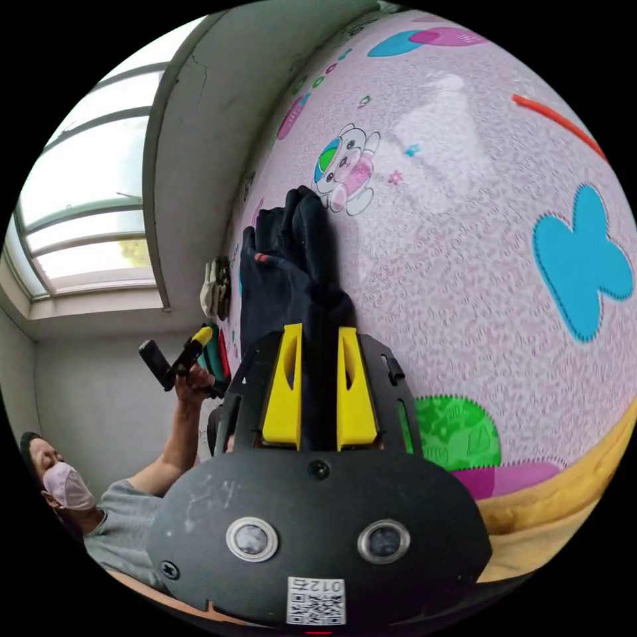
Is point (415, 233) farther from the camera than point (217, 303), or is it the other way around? Point (217, 303) sits farther back.
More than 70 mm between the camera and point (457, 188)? yes
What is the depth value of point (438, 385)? Around 128 mm.
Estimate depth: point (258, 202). Depth: 480 mm.
